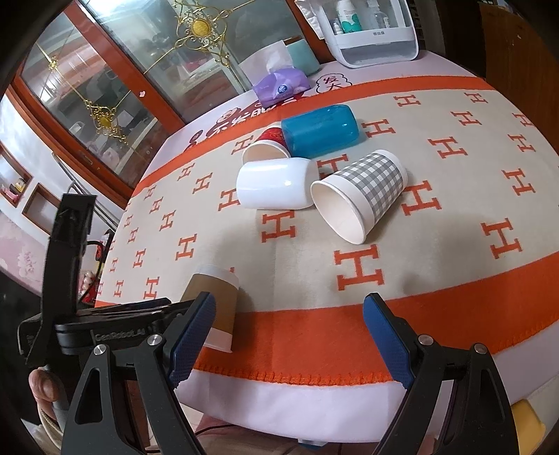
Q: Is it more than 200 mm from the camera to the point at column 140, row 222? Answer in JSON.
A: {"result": true}
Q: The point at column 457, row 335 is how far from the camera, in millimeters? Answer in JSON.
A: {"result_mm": 140}
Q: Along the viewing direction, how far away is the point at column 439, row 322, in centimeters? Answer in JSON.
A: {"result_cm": 15.5}
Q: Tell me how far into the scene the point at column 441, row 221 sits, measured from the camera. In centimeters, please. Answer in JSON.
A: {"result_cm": 19.6}
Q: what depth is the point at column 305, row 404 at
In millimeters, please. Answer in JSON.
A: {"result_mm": 169}
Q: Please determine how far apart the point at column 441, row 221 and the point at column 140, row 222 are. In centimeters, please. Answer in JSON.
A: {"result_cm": 66.5}
